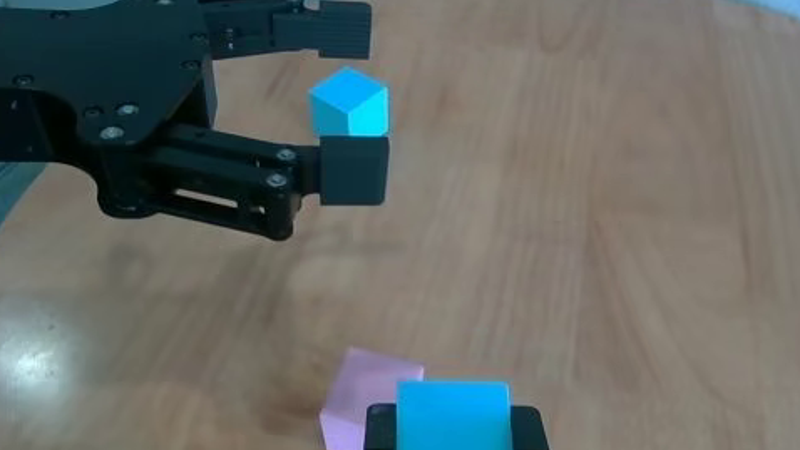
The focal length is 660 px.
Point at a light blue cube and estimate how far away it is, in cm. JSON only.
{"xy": [348, 101], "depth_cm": 34.4}
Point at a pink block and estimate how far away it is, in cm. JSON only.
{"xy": [367, 377], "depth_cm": 23.8}
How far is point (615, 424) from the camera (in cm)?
26.1
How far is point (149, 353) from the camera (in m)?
0.279
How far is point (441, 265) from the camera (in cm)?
31.3
